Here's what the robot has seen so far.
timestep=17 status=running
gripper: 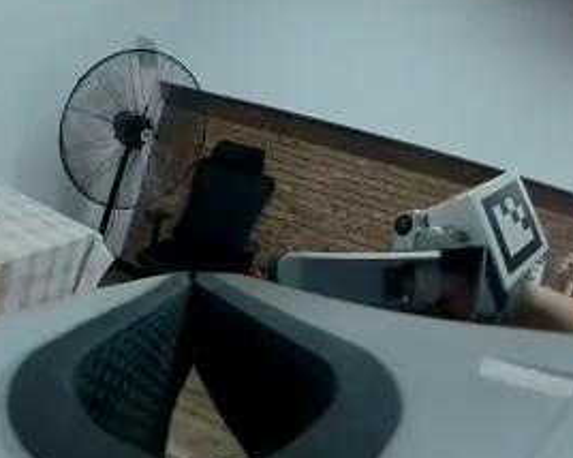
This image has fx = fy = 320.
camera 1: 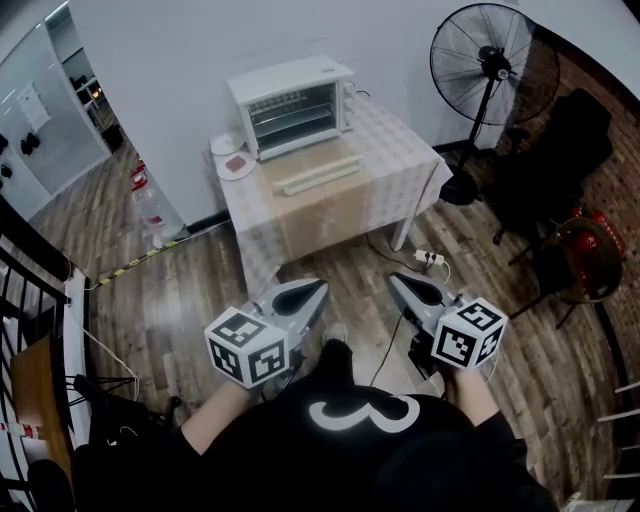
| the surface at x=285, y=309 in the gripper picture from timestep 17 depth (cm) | 9 |
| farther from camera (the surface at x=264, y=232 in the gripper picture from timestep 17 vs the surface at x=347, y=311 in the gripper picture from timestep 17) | surface at x=264, y=232 in the gripper picture from timestep 17 |
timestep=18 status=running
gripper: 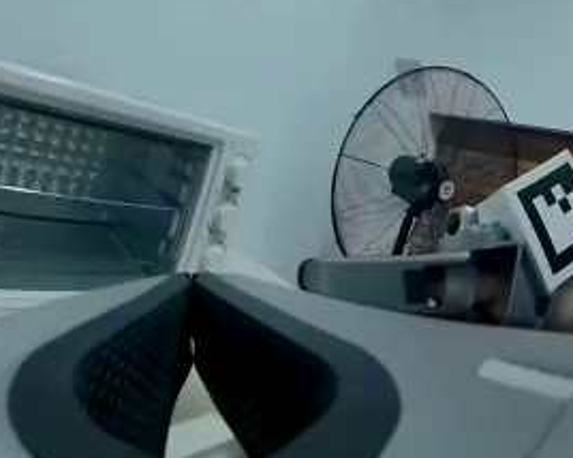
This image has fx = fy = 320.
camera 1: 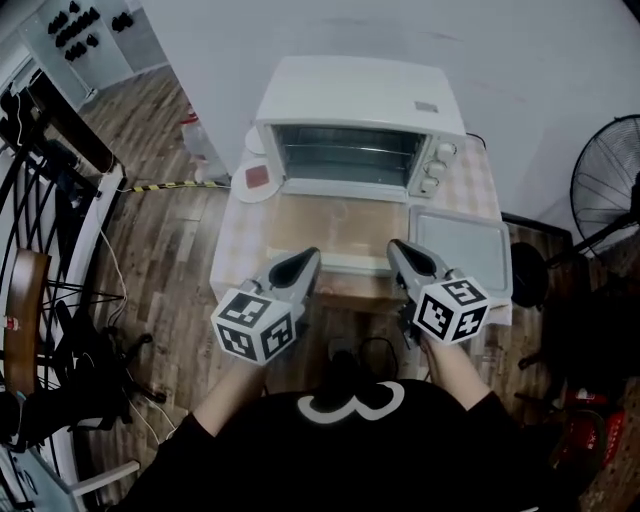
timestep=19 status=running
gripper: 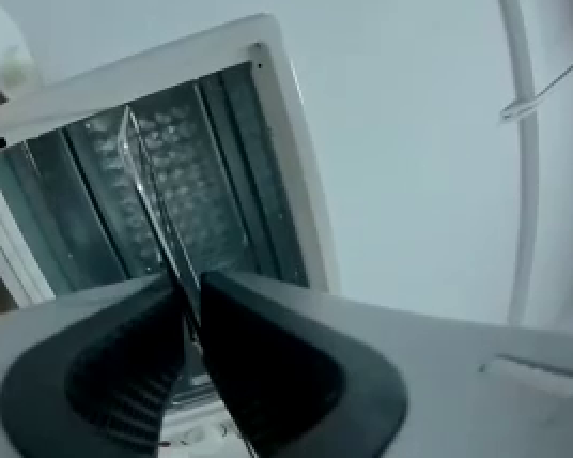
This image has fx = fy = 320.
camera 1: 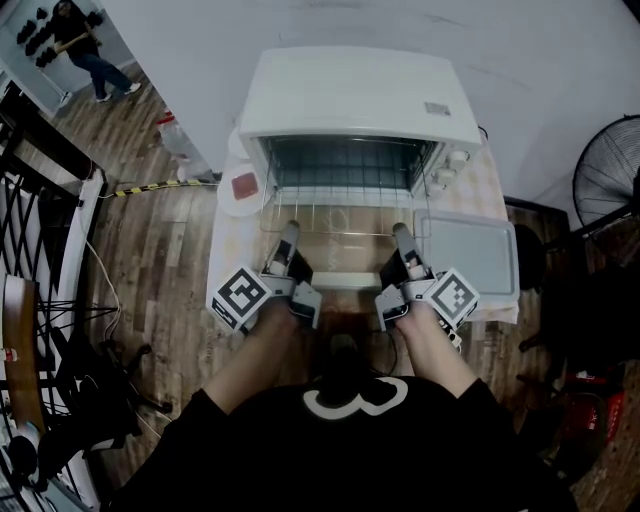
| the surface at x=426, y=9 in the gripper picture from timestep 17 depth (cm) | 189 |
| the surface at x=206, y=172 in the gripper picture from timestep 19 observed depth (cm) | 48 |
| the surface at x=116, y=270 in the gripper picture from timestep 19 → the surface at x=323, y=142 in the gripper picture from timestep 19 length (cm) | 58 |
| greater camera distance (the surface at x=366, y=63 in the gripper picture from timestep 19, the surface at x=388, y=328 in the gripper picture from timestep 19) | surface at x=366, y=63 in the gripper picture from timestep 19 |
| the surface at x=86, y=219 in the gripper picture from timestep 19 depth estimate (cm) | 40 |
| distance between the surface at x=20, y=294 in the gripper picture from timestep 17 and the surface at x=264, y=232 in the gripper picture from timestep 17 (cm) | 180 |
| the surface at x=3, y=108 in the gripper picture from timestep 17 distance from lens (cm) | 93 |
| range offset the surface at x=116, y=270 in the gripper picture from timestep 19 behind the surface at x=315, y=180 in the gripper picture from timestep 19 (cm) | 21 |
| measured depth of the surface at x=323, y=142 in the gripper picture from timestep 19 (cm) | 82 |
